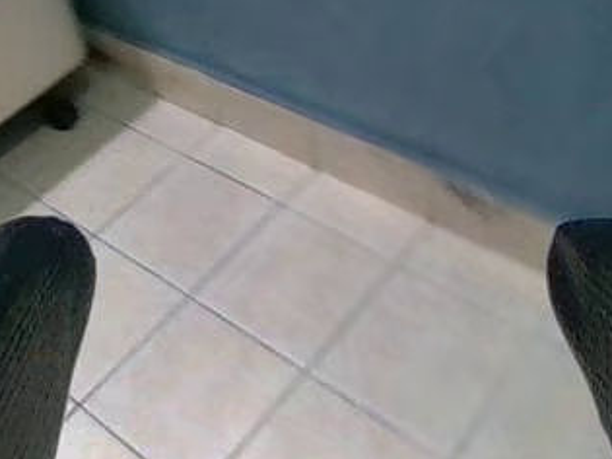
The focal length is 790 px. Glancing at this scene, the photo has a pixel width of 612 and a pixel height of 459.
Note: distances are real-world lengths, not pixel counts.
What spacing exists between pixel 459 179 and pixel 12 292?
87.6cm

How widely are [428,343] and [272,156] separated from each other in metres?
0.363

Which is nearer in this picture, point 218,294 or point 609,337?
point 609,337

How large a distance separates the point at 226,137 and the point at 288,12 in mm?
272

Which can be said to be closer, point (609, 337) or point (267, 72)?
point (609, 337)

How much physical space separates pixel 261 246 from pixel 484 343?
301 mm

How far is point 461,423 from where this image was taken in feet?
2.739

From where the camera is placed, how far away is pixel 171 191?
3.581 feet

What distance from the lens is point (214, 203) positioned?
1068mm

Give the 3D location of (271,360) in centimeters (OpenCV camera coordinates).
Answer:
(-4.1, 14.9, 90.6)

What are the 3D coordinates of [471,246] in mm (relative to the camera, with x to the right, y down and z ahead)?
(199, 19, 963)

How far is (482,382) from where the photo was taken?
2.815ft

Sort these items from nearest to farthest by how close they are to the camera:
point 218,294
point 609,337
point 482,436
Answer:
1. point 609,337
2. point 482,436
3. point 218,294

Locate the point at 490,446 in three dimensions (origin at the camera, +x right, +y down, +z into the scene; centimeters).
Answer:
(18.6, 21.8, 81.6)

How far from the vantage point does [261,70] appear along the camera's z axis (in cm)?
104.6

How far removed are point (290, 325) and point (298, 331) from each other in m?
0.013

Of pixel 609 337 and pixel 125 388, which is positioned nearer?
pixel 609 337

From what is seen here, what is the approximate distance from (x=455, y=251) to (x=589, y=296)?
88.3 cm

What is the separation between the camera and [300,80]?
1005mm

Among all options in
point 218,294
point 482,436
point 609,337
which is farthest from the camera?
point 218,294

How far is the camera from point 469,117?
85.4cm

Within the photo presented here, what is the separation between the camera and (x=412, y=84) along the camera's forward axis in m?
0.874

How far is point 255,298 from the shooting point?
0.960 metres
